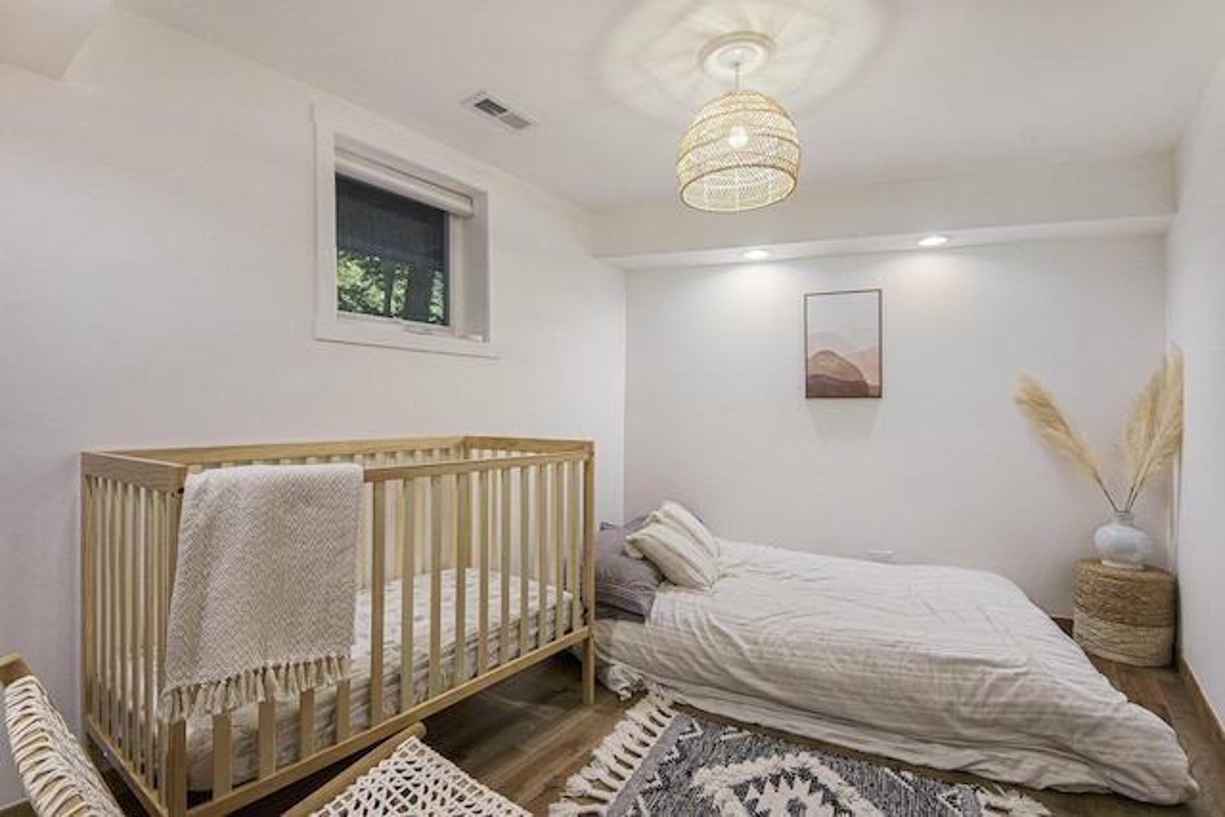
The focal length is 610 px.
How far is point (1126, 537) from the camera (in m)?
2.785
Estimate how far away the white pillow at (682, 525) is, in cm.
296.3
